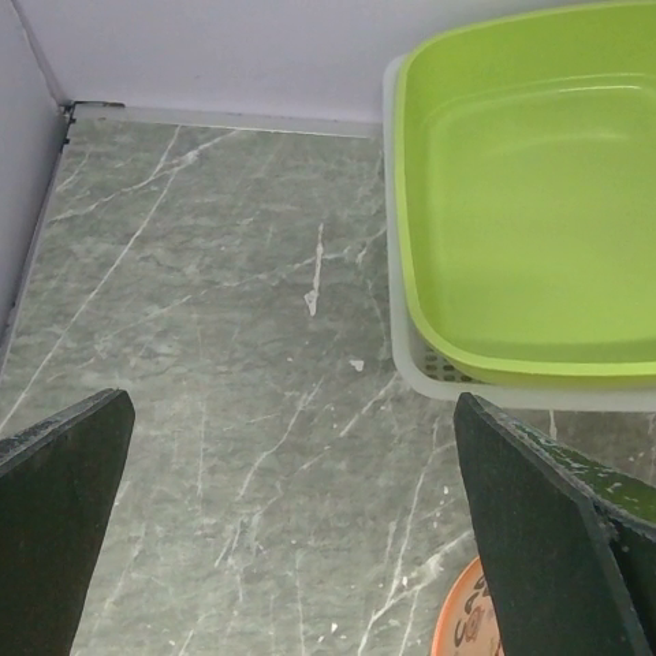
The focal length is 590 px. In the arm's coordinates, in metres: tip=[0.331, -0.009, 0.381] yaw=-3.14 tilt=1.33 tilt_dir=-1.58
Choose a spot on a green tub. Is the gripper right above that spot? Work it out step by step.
Green tub: at (625, 258)
Spot straight below the gripper: (291, 546)
Gap right in the picture ≈ 0.269 m
Gap up in the picture ≈ 0.219 m
Picture right, in the arm's axes = (cos(yaw), sin(yaw)) = (cos(-3.14), sin(-3.14)) = (-1.000, -0.002)
Picture up, in the arm's axes = (-sin(yaw), cos(yaw)) = (0.002, -1.000)
Move = gap right × picture right + gap up × picture up = 0.269 × (-1.000, -0.002) + 0.219 × (0.002, -1.000) = (-0.269, -0.220) m
Target = tip + move = (0.331, -0.009) + (-0.269, -0.220) = (0.062, -0.229) m
Distance to move = √((-0.269)² + (-0.220)²) = 0.348 m
Lined up (within 0.02 m)? 0.348 ≥ 0.02, so no
